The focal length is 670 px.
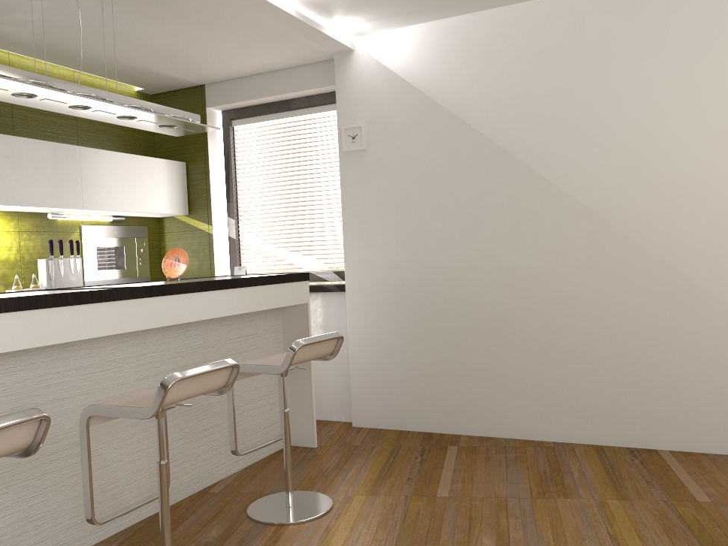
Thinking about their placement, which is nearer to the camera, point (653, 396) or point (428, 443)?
point (653, 396)

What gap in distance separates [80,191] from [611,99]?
11.4 feet

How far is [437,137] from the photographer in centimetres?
442

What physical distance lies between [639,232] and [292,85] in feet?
8.87

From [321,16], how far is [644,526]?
3379 mm

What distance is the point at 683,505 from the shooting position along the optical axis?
121 inches

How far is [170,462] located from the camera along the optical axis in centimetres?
342

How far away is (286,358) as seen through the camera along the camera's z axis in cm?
300

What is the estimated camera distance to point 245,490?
141 inches

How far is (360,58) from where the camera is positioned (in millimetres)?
4639

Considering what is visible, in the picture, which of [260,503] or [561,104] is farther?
[561,104]

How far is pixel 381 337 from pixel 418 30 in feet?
6.89

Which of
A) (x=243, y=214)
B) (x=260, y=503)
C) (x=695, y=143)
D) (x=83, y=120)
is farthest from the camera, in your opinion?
(x=243, y=214)

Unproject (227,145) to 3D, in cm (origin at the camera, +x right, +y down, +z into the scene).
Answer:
(-113, -105, 550)

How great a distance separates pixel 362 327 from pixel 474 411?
96 cm

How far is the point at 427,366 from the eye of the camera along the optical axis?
4.52m

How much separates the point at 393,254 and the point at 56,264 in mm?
2297

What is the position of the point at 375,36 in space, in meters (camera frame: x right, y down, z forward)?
(0.08, -1.63, 4.58)

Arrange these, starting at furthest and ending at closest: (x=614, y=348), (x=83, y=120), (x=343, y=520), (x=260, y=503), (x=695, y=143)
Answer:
(x=83, y=120), (x=614, y=348), (x=695, y=143), (x=260, y=503), (x=343, y=520)

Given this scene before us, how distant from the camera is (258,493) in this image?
3.52 m

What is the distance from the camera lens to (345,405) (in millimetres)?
4944

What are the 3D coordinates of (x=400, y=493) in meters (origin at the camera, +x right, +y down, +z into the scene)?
(0.18, 1.13, 3.41)

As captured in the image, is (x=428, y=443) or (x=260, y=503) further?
(x=428, y=443)
